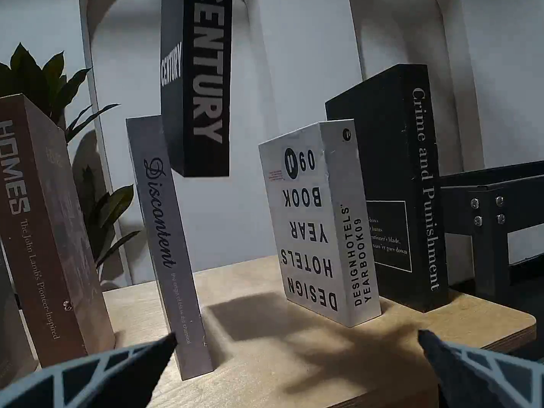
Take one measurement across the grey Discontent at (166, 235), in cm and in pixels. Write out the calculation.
Real size ~ 23.9 cm
Edges: (138, 117), (200, 375)
Size in pixels = sqrt((200 - 138)**2 + (375 - 117)**2) = 265 px
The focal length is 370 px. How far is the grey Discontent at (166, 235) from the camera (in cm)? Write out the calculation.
Distance = focal length * real size / size in pixels = 370 * 23.9 / 265 = 33.4 cm
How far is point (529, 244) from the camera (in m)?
2.417
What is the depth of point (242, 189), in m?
1.892
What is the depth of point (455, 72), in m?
2.261
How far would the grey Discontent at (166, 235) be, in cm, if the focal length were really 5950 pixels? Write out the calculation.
Distance = focal length * real size / size in pixels = 5950 * 23.9 / 265 = 536.6 cm
